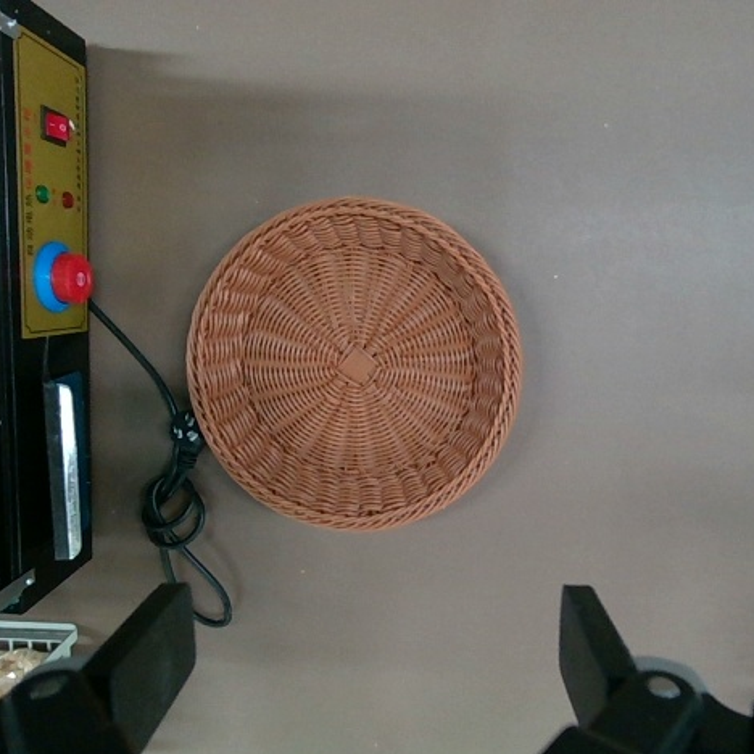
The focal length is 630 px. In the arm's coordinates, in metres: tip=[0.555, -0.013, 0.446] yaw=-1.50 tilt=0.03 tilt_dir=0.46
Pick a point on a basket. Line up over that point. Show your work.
Basket: at (355, 363)
Going straight down, the gripper lands at: (418, 388)
Error right in the picture ≈ -0.058 m
Error up in the picture ≈ 0.024 m
Picture right, in the arm's axes = (cos(yaw), sin(yaw)) = (cos(-1.50), sin(-1.50)) = (0.071, -0.997)
Picture up, in the arm's axes = (-sin(yaw), cos(yaw)) = (0.997, 0.071)
Move = error right · picture right + error up · picture up = -0.058 · (0.071, -0.997) + 0.024 · (0.997, 0.071) = (0.020, 0.060) m
New position = tip + move = (0.555, -0.013) + (0.020, 0.060) = (0.575, 0.047) m
Length of the move = √(0.020² + 0.060²) = 0.063 m
Lined up already (within 0.02 m)? 0.063 ≥ 0.02, so no
